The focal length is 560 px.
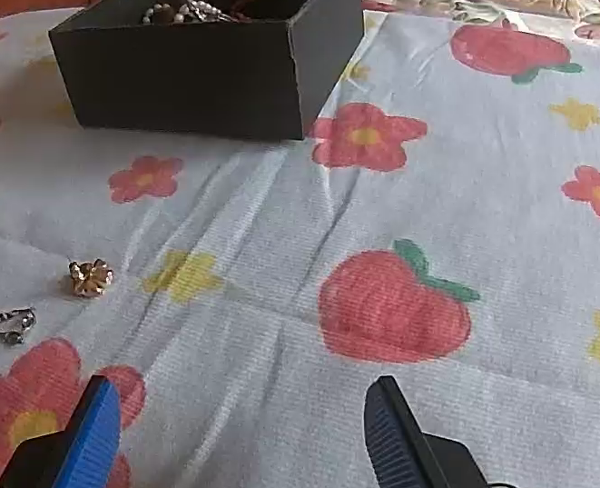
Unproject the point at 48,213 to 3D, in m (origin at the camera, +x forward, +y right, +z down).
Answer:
(0.222, -0.107, -0.014)

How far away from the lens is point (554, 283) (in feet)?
0.57

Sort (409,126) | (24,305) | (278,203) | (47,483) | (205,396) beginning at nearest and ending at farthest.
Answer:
(47,483) < (205,396) < (24,305) < (278,203) < (409,126)

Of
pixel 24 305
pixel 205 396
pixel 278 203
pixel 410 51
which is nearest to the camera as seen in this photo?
pixel 205 396

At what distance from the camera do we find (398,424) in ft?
0.33

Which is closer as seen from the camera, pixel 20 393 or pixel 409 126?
pixel 20 393

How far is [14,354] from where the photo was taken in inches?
6.53

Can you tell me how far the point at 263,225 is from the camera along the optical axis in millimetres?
205

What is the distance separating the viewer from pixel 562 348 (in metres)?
0.15

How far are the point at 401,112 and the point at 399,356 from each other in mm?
141

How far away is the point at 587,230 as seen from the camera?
192mm

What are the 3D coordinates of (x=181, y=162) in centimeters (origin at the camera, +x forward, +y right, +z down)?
(24.1, -5.2, -3.6)

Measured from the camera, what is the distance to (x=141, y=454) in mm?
139

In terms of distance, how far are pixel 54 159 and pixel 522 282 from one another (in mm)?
217

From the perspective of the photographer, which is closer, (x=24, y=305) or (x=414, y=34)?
(x=24, y=305)

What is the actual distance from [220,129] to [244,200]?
49 millimetres

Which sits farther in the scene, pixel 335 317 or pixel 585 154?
pixel 585 154

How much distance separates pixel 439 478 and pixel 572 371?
0.285 feet

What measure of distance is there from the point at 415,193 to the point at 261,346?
9.0 centimetres

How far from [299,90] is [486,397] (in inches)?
5.54

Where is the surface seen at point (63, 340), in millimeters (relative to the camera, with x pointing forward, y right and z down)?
(170, -77, 32)

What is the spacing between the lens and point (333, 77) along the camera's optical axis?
272 mm

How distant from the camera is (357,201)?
0.21 m
